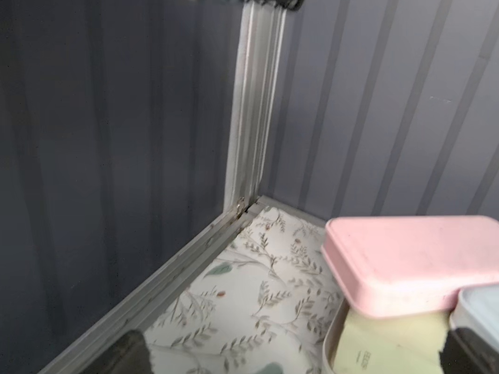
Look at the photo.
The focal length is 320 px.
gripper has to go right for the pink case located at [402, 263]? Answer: yes
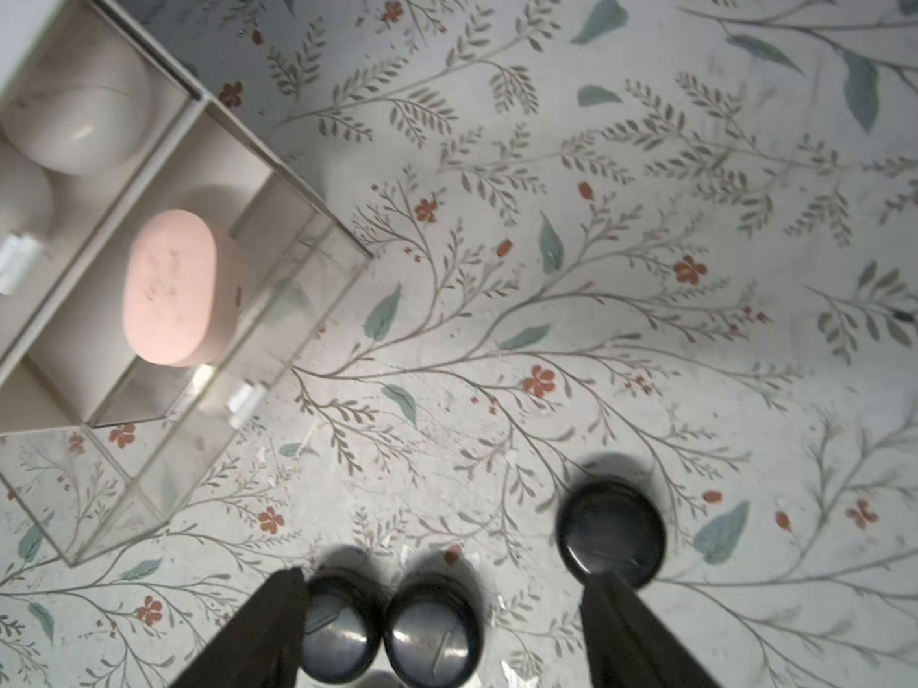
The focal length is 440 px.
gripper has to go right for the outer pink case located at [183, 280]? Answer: no
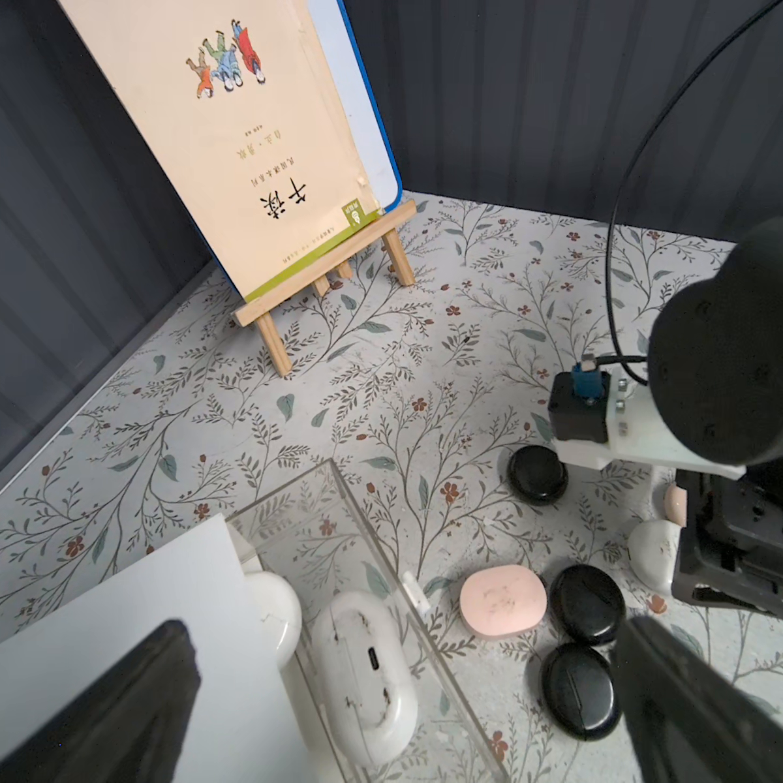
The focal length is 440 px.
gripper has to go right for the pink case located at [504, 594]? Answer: yes
